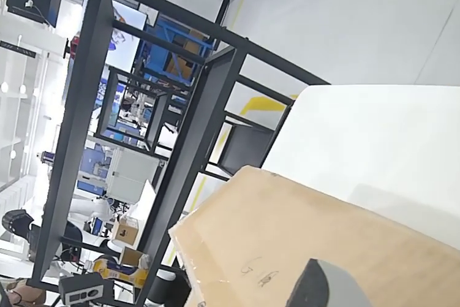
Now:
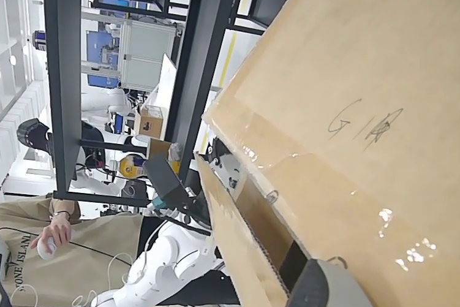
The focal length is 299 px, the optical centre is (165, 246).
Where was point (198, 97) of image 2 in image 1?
[170, 219]
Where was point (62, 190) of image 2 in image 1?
[37, 279]
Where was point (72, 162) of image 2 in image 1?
[51, 255]
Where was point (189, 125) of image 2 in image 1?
[160, 240]
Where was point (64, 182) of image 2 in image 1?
[39, 272]
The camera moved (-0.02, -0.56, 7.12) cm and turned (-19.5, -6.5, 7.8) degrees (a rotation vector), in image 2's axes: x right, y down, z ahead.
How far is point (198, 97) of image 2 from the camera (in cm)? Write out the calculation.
Match in image 1: (170, 219)
Lens distortion: small
With the camera's turn undone = (170, 219) rotated by (19.5, 6.5, -7.8) degrees = (195, 105)
Shift in y = 105 − 97 = 8 px, too small to triangulate
Depth by eye ≈ 67.8 cm
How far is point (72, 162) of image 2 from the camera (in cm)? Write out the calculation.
Match in image 1: (51, 255)
Lens distortion: small
With the camera's turn undone = (51, 255) rotated by (19.5, 6.5, -7.8) degrees = (80, 166)
Shift in x = 80 − 72 = 8 px, too small to triangulate
Depth by eye ≈ 85.5 cm
